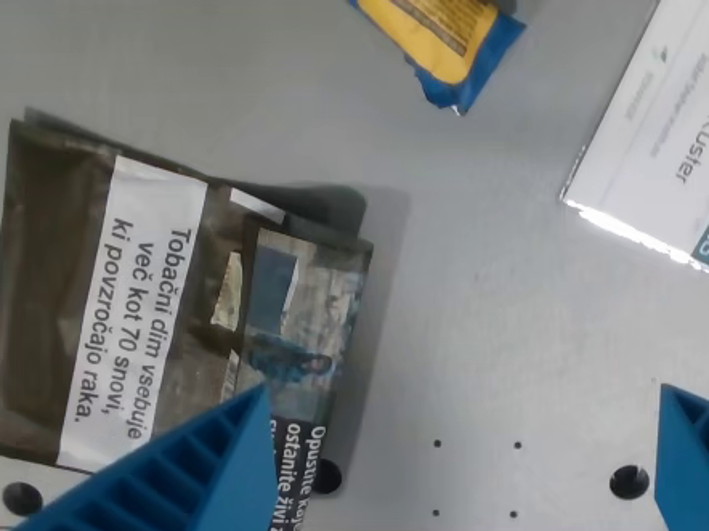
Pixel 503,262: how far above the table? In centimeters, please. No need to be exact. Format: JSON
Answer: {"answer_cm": 0}
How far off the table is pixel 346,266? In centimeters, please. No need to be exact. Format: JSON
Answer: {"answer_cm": 3}
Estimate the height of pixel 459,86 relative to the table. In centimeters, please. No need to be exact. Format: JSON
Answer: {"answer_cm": 3}
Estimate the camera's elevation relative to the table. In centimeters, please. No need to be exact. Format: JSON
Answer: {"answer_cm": 39}
